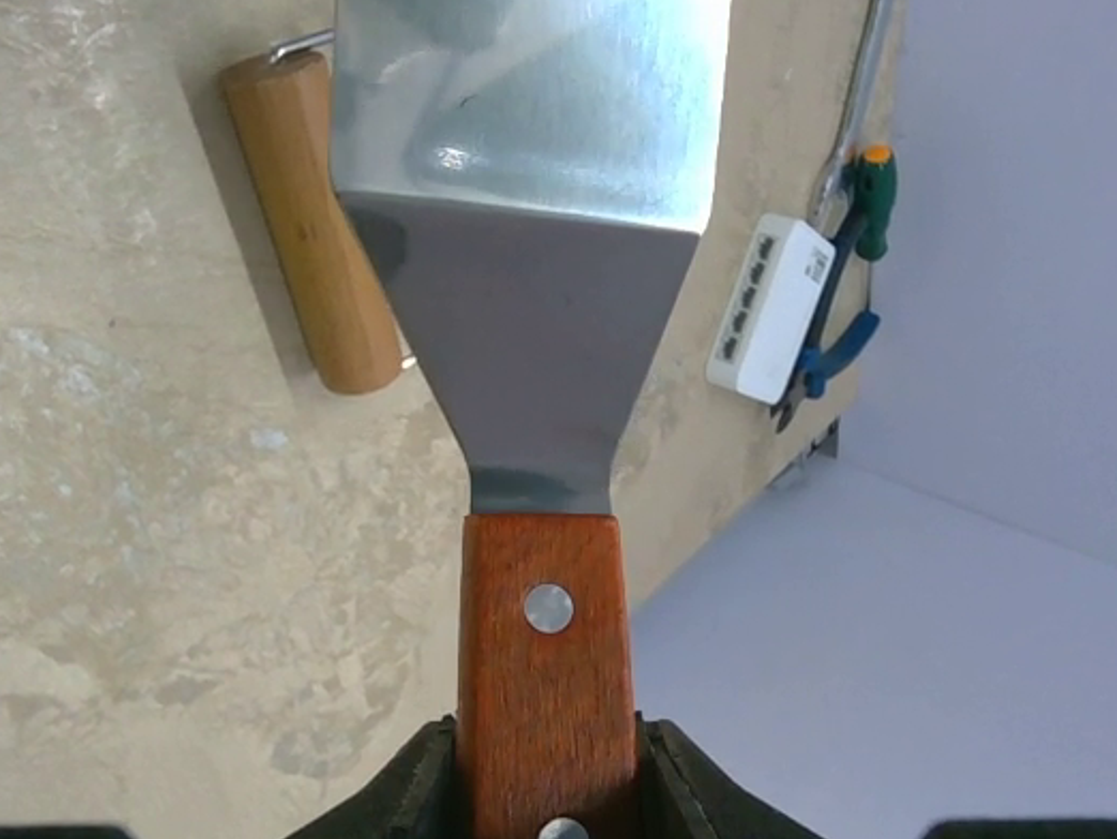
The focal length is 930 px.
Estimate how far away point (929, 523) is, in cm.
72.5
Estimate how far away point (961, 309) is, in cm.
66.0
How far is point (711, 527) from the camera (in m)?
0.636
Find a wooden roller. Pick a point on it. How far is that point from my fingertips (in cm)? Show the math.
Where the fingertips would meet: pixel (555, 657), depth ≈ 14.8 cm
Wooden roller: pixel (274, 93), depth ≈ 25.2 cm
Forward = object depth − fingertip depth = 25.2 − 14.8 = 10.4 cm
Right of the fingertips ≈ -7.8 cm
Down from the fingertips ≈ -13.5 cm
Distance = √(forward² + right² + down²) = √(10.4² + (-7.8)² + (-13.5)²) = 18.7 cm
